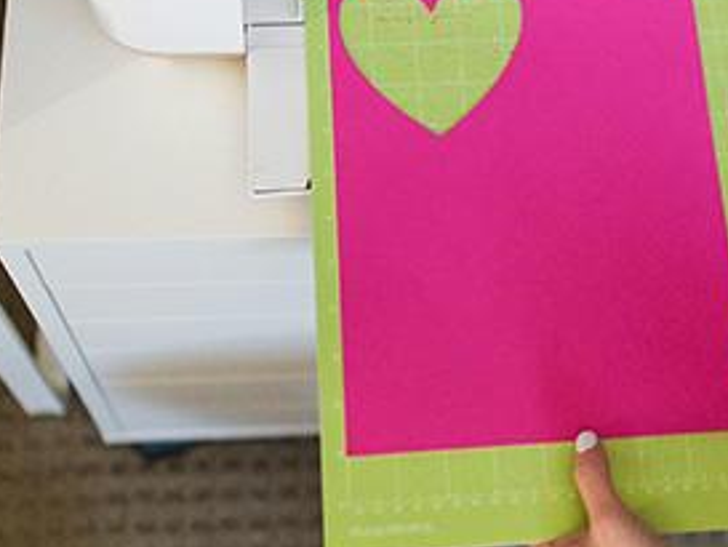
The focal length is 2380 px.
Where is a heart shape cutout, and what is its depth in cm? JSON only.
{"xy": [433, 44], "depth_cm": 134.7}
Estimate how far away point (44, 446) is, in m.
1.79
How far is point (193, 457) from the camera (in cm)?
180.0
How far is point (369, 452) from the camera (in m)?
1.27
